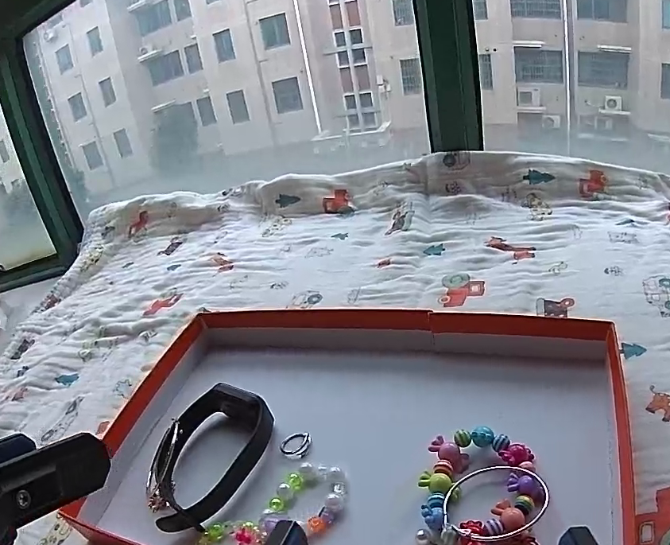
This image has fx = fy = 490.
In the real scene, the spot at [632, 502] and the spot at [145, 158] are separated by 687 mm, point to point.
Comparing how far the spot at [145, 158] and the spot at [280, 256] are from the camera, the nearer is the spot at [280, 256].
The estimated distance from the spot at [664, 179] to the spot at [455, 167] is 235 mm.
From the lens, the spot at [455, 167] is about 493 mm away.
From the camera's viewpoint, the closer of the spot at [664, 179] and the spot at [632, 502] is the spot at [632, 502].
The spot at [280, 256] and the spot at [160, 134] are 299 mm apart.
